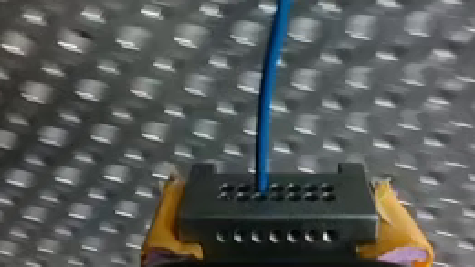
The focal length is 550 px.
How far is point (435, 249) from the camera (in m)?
0.25
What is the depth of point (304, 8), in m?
0.19
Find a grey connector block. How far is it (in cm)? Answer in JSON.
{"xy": [309, 220], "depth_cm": 11.2}
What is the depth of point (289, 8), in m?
0.19
